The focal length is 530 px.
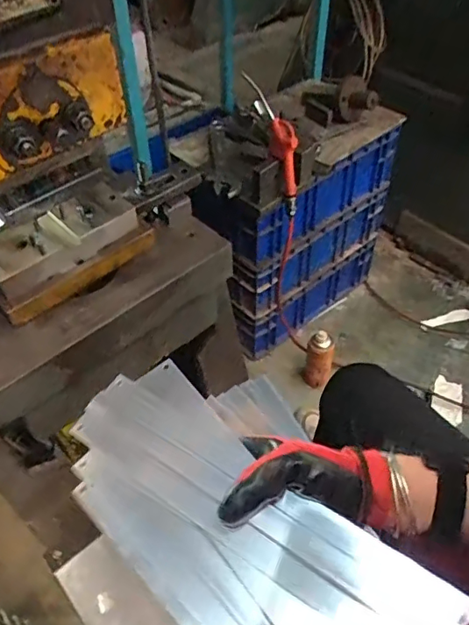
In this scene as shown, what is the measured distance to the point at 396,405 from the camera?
63.8 centimetres

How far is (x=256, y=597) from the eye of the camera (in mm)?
357

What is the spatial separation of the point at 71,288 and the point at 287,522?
38.9 cm

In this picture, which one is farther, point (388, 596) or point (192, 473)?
point (192, 473)

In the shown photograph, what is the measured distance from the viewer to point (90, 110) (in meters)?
0.50

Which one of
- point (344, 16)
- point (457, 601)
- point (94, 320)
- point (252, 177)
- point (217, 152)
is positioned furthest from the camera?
point (344, 16)

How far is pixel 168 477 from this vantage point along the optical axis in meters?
0.40

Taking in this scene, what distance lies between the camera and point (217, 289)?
2.584 ft

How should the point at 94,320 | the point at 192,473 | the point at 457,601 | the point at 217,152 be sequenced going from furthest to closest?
the point at 217,152 > the point at 94,320 > the point at 192,473 > the point at 457,601

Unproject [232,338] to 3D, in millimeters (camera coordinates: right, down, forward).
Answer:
(-3, 47, 937)

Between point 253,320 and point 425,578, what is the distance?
994mm

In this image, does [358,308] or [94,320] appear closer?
[94,320]

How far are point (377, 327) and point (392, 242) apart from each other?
309 millimetres

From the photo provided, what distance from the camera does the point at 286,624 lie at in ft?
1.14

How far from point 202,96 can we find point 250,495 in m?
2.42

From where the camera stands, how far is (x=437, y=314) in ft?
4.96

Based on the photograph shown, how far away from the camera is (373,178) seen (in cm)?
133.6

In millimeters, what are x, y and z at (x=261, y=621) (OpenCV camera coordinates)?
(18, 204, 350)

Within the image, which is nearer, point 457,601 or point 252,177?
point 457,601

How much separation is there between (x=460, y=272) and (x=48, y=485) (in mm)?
1289

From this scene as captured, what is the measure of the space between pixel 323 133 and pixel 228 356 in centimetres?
61.2

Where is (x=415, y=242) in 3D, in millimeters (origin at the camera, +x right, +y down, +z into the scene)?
(556, -215, 1615)

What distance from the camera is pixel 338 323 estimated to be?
151.3 centimetres
